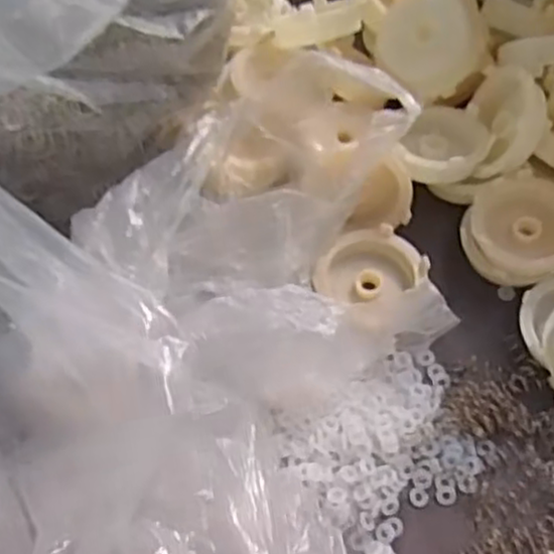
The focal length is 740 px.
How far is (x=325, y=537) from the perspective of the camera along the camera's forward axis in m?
0.275

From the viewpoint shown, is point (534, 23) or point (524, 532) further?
point (534, 23)

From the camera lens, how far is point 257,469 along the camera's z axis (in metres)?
0.279

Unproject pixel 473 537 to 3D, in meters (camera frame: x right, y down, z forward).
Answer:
(0.092, 0.122, 0.333)

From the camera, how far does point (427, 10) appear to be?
1.349 ft

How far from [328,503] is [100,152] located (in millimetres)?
192

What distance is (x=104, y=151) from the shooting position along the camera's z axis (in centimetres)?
34.7

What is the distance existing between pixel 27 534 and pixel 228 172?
0.200 m

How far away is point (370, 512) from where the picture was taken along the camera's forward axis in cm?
33.8

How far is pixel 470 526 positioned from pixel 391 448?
0.052m

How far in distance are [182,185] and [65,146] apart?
5.3cm

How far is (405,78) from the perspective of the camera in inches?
16.51

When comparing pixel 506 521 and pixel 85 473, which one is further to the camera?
pixel 506 521

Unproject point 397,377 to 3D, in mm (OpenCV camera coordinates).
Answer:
(60, 50, 367)

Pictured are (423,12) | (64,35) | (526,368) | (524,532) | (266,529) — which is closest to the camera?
(266,529)

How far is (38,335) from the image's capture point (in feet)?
1.024

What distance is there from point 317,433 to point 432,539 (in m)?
0.073

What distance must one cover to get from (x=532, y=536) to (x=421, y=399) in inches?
3.24

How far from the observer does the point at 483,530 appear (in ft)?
1.097

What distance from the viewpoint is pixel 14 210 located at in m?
0.305

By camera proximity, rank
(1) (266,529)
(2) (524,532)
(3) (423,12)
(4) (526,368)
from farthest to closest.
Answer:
(3) (423,12)
(4) (526,368)
(2) (524,532)
(1) (266,529)

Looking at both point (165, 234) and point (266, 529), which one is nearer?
point (266, 529)

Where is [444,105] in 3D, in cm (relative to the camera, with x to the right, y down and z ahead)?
(9.3, -9.4, 42.5)
